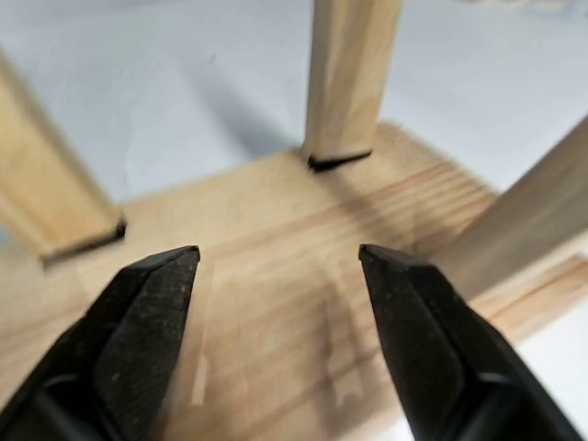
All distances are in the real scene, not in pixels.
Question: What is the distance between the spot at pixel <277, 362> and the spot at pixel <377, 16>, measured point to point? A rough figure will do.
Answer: Approximately 16 cm

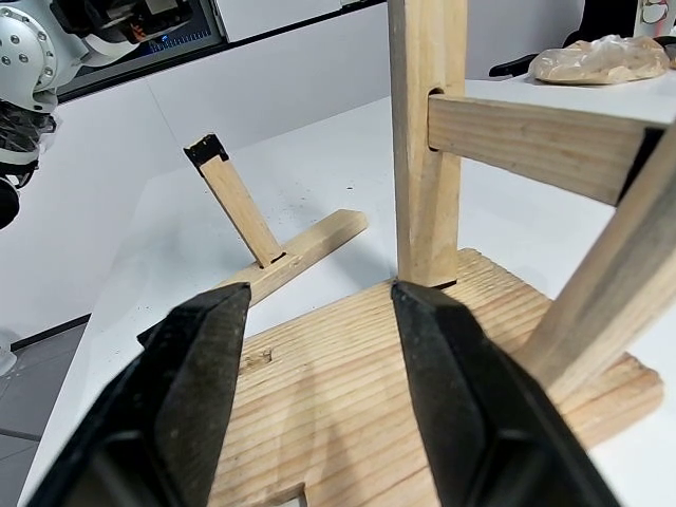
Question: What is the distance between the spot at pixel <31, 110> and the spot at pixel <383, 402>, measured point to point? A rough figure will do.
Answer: Approximately 34 cm

